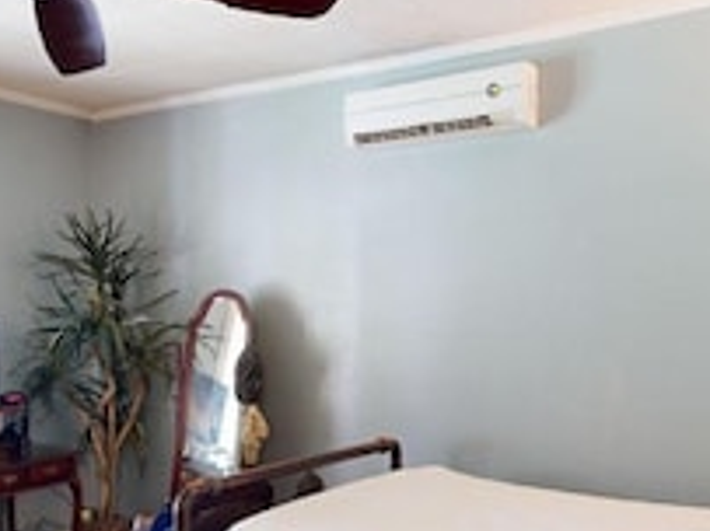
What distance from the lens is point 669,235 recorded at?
336 centimetres

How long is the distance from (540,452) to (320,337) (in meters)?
1.08

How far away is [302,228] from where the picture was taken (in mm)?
4079

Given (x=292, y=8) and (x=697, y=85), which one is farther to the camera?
(x=697, y=85)

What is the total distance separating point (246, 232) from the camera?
166 inches

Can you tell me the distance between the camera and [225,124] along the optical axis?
4.30 metres

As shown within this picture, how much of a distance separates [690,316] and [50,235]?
2982 millimetres

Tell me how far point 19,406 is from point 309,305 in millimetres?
1415

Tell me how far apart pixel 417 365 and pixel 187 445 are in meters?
1.18

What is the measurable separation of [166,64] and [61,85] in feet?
2.32

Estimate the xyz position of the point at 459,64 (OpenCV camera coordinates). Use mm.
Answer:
(380, -801, 3754)

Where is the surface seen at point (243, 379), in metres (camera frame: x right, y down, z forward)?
(-0.53, 0.52, 3.92)

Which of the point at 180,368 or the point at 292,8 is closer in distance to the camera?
the point at 292,8

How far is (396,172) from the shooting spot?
3.87 meters

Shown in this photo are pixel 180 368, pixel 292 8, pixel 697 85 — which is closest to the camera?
pixel 292 8

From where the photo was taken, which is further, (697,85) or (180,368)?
(180,368)

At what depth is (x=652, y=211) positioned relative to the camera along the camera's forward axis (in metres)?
3.39

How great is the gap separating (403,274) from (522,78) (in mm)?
907

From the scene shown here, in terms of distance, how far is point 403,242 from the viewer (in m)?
3.84

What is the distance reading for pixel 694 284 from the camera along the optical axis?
331 centimetres

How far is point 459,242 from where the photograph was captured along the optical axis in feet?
12.2

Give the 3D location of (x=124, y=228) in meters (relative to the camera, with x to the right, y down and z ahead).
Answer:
(-1.25, -0.19, 4.53)

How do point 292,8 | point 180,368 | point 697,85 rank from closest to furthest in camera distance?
point 292,8
point 697,85
point 180,368
